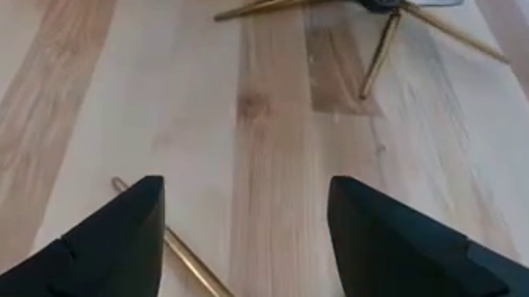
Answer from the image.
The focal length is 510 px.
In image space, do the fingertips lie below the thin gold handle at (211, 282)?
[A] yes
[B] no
B
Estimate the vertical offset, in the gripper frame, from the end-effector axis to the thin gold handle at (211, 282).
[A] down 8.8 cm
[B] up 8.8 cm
A
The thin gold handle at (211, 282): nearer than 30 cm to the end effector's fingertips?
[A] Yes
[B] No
A
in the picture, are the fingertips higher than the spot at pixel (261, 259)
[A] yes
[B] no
A
